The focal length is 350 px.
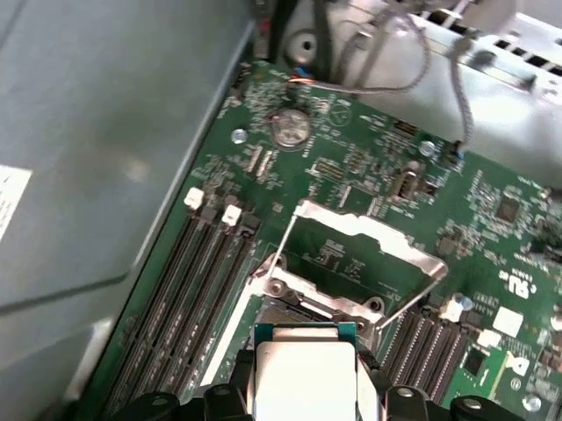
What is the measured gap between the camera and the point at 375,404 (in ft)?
0.35

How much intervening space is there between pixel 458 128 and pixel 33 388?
9.71 inches

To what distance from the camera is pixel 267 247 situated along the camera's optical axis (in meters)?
0.18

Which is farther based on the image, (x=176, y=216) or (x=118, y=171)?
(x=176, y=216)

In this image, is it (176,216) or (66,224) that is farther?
(176,216)

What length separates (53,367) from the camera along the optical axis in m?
0.15

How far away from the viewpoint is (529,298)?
0.18 metres

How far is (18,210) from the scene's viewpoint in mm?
88

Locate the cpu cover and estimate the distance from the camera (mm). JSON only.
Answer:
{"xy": [355, 225], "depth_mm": 129}

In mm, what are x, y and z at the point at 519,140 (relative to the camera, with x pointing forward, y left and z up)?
(200, -139, 43)

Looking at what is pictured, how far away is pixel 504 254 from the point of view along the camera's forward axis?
0.595 ft

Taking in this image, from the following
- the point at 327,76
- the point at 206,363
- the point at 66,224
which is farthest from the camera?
the point at 327,76

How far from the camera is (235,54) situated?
18.3 cm

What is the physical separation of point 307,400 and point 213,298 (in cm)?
6.7

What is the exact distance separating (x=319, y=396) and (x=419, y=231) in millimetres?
97

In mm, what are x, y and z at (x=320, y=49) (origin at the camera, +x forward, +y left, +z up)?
(201, -23, 96)

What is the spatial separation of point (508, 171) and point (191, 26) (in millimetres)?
172

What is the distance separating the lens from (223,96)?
18.9cm
